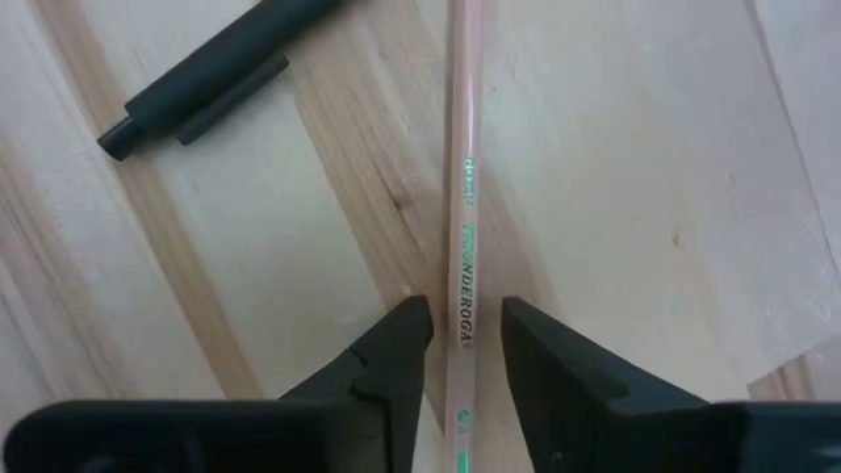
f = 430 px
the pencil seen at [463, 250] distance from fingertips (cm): 2
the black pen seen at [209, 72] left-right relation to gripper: left
